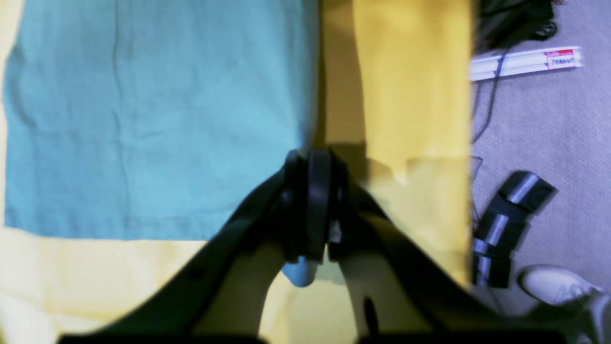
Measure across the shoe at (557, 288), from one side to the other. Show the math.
Real size ≈ 11.8 cm
Edges: (550, 305), (566, 269)
Apparent size = √((566 − 550)² + (305 − 269)²) = 39 px
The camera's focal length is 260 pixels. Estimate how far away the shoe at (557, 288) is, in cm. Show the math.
Distance = focal length × real size ÷ apparent size = 260 × 11.8 ÷ 39 = 78.7 cm
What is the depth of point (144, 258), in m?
0.234
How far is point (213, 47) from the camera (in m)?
0.195
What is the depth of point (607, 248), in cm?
77.4
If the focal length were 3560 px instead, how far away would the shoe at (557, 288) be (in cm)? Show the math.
Distance = focal length × real size ÷ apparent size = 3560 × 11.8 ÷ 39 = 1077.1 cm
